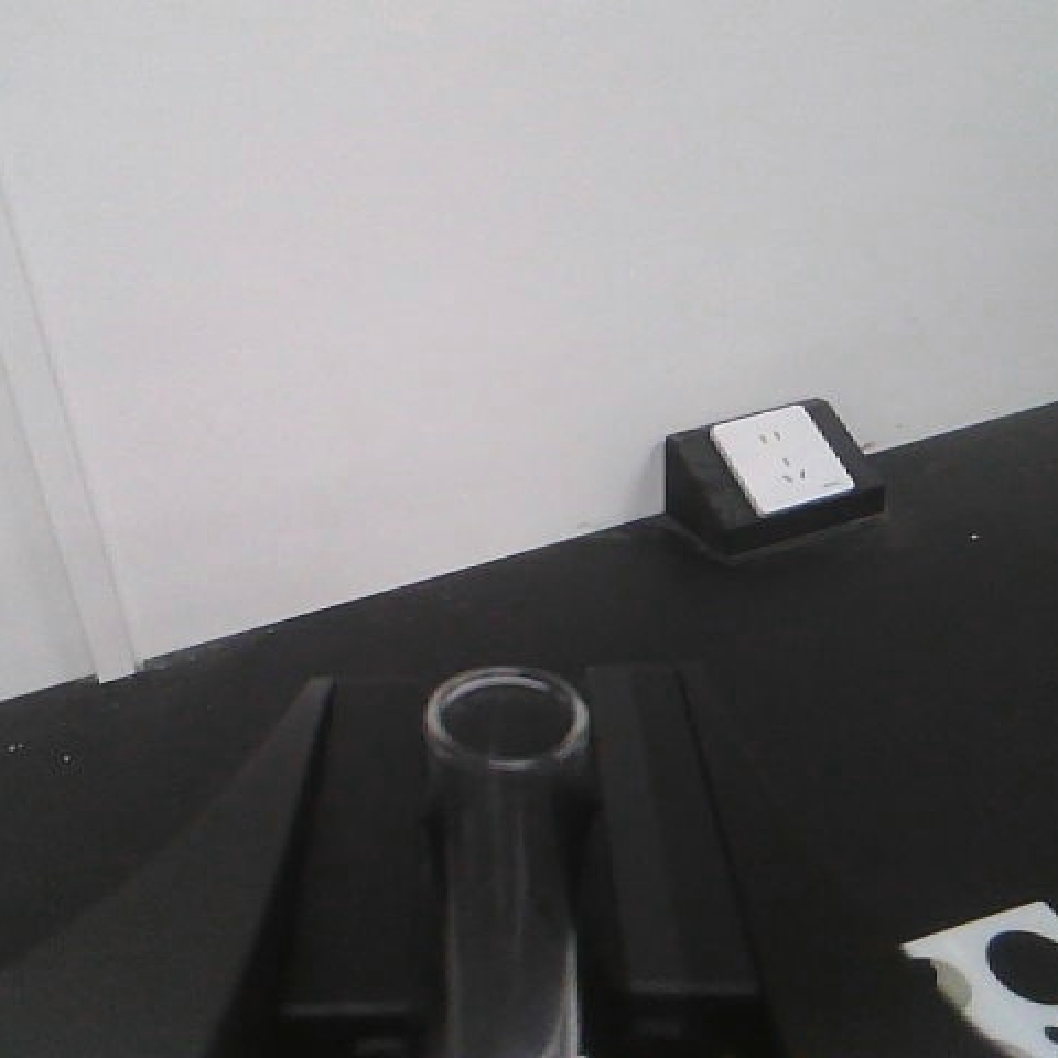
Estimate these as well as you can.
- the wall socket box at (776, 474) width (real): 10.3 cm.
